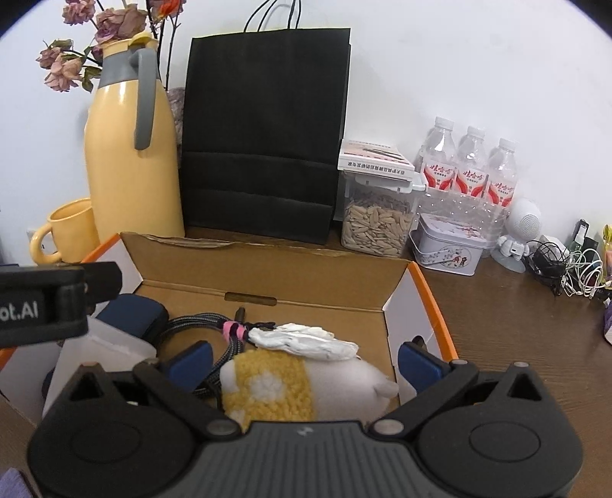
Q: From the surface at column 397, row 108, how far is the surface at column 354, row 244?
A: 10.0 in.
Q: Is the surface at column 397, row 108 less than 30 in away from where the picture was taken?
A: Yes.
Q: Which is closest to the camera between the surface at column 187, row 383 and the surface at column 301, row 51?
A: The surface at column 187, row 383.
